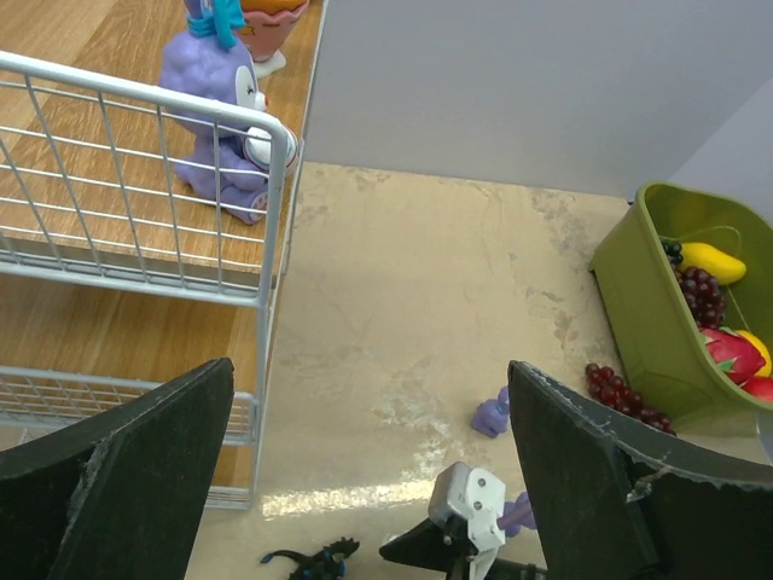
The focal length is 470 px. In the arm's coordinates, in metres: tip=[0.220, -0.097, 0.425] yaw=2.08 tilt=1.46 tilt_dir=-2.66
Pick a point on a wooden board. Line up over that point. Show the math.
Wooden board: pixel (118, 39)
Spot straight below the gripper: (272, 543)
Gap right in the picture ≈ -0.118 m
Gap up in the picture ≈ 0.145 m
Picture right, in the arm's axes = (cos(yaw), sin(yaw)) = (cos(2.08), sin(2.08)) = (-0.487, 0.873)
Picture up, in the arm's axes = (-sin(yaw), cos(yaw)) = (-0.873, -0.487)
Move = gap right × picture right + gap up × picture up = -0.118 × (-0.487, 0.873) + 0.145 × (-0.873, -0.487) = (-0.069, -0.174) m
Target = tip + move = (0.220, -0.097) + (-0.069, -0.174) = (0.151, -0.271) m
Length of the move = √((-0.069)² + (-0.174)²) = 0.187 m
Lined up before moving (within 0.02 m)? 0.187 ≥ 0.02, so no
